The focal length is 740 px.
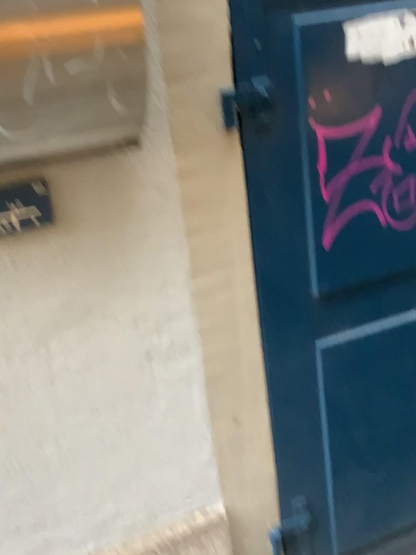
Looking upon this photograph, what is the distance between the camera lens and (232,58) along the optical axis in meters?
1.13

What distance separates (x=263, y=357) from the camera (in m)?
1.33

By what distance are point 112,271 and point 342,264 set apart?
428mm

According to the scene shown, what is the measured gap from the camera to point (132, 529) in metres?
1.34

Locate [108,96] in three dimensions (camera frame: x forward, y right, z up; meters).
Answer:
(0.98, -0.13, 0.24)

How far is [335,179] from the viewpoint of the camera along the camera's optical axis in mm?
1266

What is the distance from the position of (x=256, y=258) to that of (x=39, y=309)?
1.22 feet

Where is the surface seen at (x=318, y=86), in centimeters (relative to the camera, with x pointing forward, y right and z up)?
(120, 18, 32)

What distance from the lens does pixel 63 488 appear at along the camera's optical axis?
4.12 feet

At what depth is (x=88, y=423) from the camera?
4.05ft

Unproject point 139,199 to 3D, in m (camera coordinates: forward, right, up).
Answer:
(1.14, -0.11, 0.12)

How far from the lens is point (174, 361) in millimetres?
1265

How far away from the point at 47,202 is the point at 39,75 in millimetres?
219

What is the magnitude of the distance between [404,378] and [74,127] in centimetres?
85

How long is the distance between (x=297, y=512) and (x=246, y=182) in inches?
26.8

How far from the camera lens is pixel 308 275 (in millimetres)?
1310

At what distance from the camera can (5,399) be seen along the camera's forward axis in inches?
45.8
